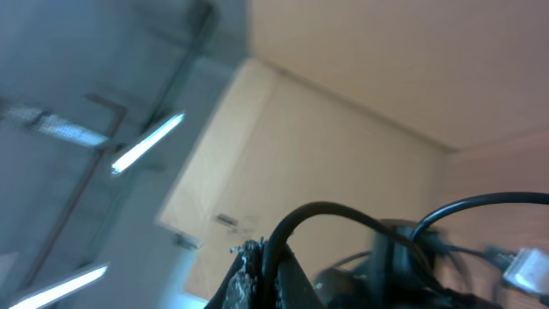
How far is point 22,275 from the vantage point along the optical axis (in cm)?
286.4

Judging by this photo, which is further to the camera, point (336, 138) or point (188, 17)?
point (188, 17)

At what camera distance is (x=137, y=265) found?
3508mm

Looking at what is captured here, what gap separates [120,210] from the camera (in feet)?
11.89

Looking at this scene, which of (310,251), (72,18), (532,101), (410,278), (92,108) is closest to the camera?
(410,278)

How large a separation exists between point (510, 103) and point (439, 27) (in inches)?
10.58

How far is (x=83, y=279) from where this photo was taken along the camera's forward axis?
3.13m

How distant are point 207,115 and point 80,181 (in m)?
1.64

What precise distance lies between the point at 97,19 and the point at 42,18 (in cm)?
51.1

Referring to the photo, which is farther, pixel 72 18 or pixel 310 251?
pixel 72 18

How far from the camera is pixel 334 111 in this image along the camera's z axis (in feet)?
3.52

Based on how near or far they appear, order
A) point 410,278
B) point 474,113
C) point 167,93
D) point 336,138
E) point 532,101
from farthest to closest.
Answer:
point 167,93 > point 336,138 > point 474,113 > point 532,101 > point 410,278

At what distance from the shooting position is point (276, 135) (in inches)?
41.61

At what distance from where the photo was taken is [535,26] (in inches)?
17.52

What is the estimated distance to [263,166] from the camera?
1028 mm

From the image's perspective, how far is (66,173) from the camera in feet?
9.97

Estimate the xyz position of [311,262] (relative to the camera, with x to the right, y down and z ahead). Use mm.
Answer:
(123, 361, 954)

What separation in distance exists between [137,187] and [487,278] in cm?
379.0

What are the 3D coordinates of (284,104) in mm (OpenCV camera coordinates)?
(36, -190, 1082)

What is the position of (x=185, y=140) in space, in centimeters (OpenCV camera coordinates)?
(-111.5, -17.5, 354.2)

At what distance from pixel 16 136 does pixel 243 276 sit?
129.92 inches

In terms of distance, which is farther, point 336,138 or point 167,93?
point 167,93

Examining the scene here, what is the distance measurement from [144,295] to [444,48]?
13.033 ft
